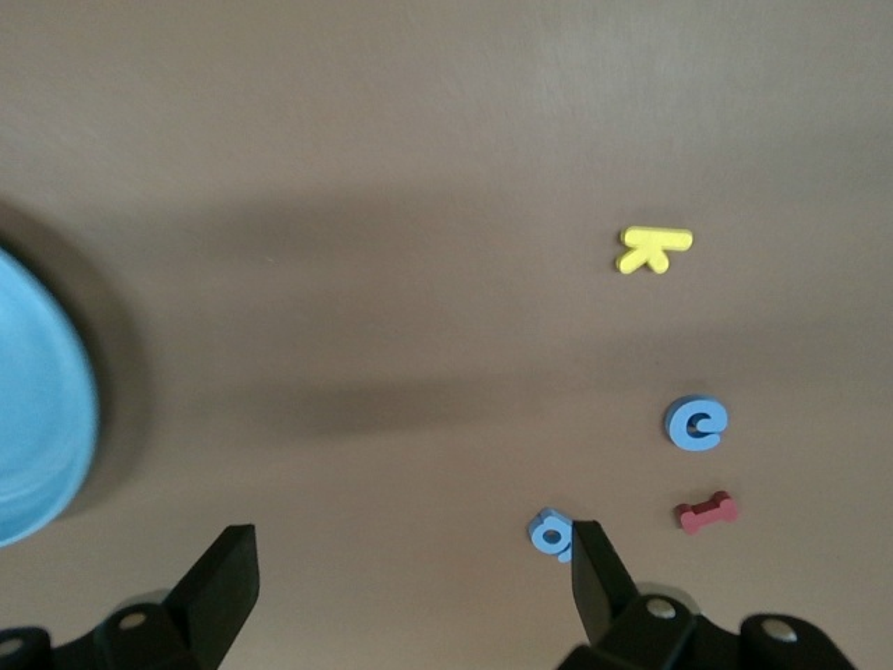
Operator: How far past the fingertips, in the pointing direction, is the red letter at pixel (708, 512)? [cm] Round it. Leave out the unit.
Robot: 14
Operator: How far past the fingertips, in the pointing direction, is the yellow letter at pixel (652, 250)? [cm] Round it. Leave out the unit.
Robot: 11
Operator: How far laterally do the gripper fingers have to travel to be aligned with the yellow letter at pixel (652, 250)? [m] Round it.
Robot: 0.11 right
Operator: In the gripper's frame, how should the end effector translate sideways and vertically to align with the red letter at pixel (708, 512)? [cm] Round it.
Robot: 16 right / 6 down
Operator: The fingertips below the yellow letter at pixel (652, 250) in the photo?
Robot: yes
